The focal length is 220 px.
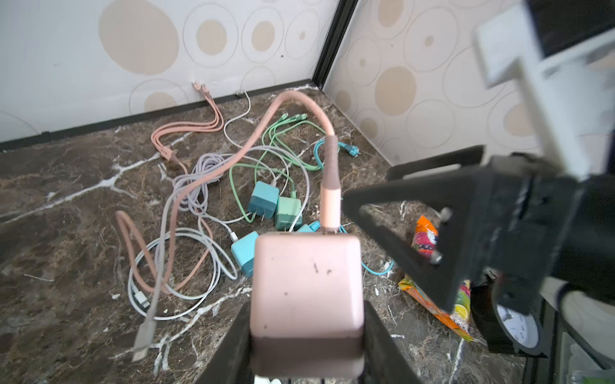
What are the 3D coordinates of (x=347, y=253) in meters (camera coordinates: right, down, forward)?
(0.015, 0.020, 0.076)

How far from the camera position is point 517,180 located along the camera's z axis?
0.083 m

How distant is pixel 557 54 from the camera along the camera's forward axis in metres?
0.099

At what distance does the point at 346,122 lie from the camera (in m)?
0.558

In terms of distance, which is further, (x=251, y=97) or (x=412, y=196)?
(x=251, y=97)

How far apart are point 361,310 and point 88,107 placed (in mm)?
491

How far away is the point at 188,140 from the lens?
15.03 inches

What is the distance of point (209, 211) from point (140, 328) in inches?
5.97

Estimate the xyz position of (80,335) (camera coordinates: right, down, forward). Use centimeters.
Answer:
(-23.2, 13.9, 22.1)

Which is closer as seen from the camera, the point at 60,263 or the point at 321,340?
the point at 321,340

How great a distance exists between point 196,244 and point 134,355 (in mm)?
122

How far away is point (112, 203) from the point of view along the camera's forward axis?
0.960 ft

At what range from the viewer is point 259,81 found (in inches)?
20.95

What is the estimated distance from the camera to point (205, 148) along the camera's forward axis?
383mm

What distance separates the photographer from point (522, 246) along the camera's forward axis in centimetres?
9.5

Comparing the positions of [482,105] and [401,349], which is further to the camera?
[482,105]
